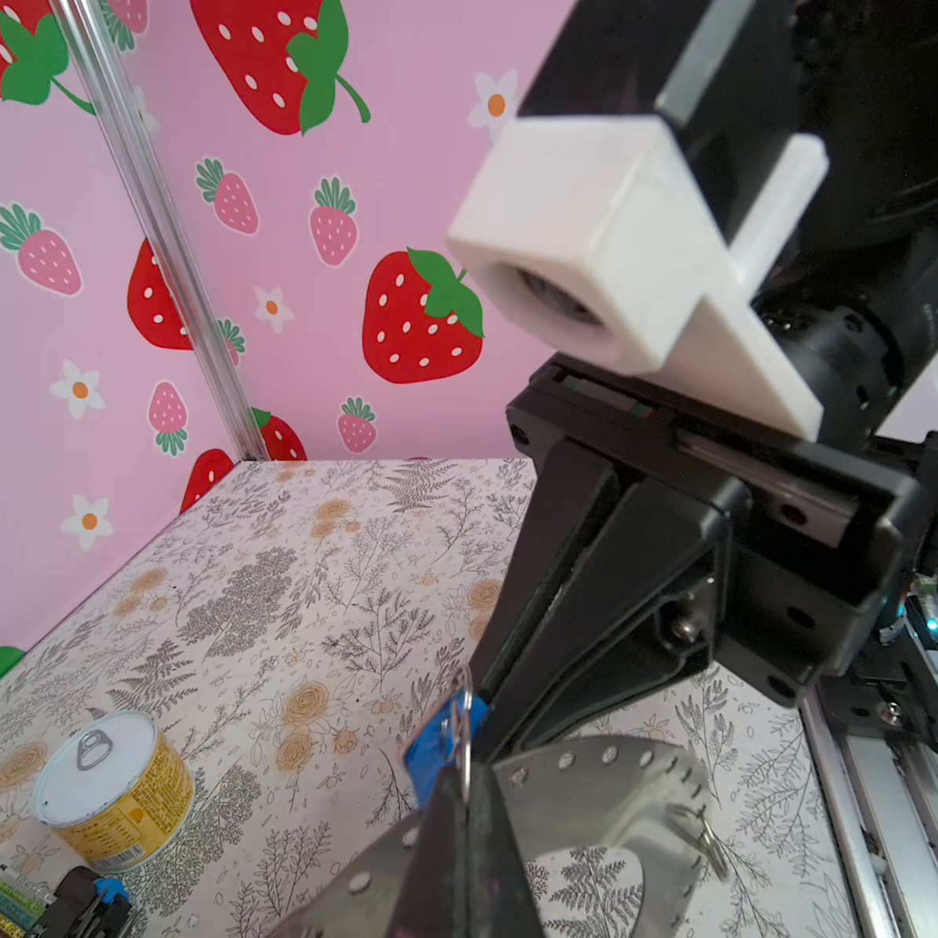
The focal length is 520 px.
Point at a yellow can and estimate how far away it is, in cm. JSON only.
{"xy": [111, 793], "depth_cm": 32.6}
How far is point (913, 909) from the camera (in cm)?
26.8
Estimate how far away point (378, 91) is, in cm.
57.4
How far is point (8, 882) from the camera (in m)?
0.338
